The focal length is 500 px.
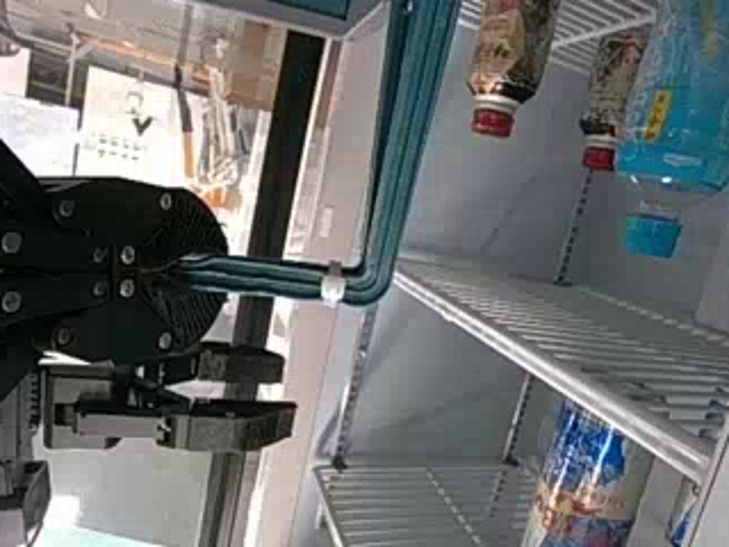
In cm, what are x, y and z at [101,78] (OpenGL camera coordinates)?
(-29.6, 22.0, -56.1)

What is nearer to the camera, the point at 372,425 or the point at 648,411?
the point at 648,411

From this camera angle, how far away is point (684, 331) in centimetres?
47.8

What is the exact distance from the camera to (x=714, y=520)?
0.418 ft

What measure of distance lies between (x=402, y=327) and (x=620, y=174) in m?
0.377

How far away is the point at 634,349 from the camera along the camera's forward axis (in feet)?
1.173

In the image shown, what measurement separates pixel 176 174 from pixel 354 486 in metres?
0.439

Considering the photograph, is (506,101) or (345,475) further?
(345,475)

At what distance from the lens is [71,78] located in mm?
554

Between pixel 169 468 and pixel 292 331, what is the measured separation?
0.795 ft

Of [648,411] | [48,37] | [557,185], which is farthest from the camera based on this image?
[557,185]

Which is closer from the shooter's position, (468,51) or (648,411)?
(648,411)

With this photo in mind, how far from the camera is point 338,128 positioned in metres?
0.598

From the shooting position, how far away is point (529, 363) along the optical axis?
0.910 feet

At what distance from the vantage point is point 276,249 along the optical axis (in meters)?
0.590

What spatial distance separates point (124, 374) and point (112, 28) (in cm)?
41.6

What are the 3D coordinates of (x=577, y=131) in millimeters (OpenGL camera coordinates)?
(289, 193, -657)

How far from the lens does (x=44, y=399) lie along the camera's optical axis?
1.007 feet

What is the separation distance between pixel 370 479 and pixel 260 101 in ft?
1.619

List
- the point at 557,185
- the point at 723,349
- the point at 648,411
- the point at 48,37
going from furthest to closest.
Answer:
the point at 557,185 → the point at 48,37 → the point at 723,349 → the point at 648,411

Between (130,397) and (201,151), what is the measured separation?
1.128ft

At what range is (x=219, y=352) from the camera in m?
0.401

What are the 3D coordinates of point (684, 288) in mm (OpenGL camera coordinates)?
(356, -17, -534)
